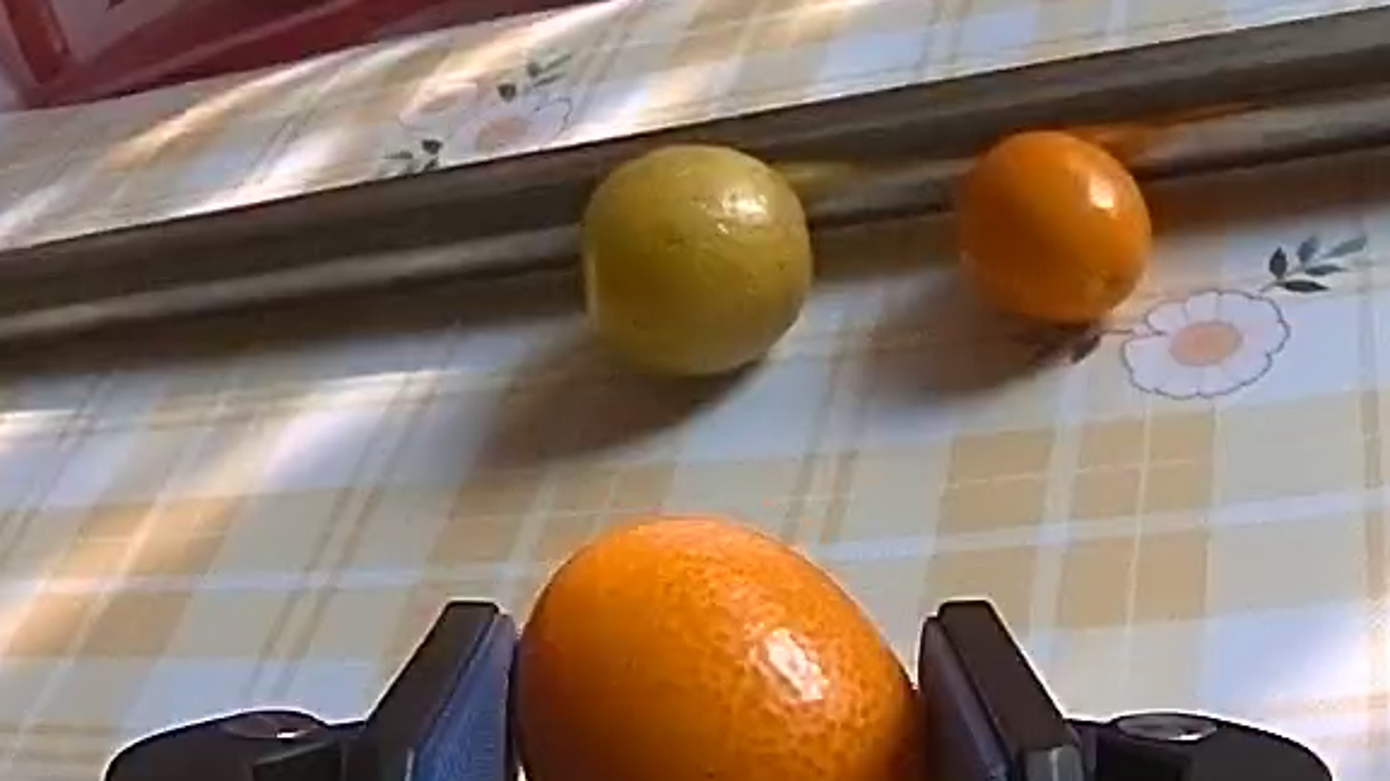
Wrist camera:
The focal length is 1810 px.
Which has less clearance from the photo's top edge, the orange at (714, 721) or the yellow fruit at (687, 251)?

the yellow fruit

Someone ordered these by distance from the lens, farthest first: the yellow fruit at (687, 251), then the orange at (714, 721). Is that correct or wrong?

correct

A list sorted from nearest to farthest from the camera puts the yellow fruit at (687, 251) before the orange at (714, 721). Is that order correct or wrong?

wrong

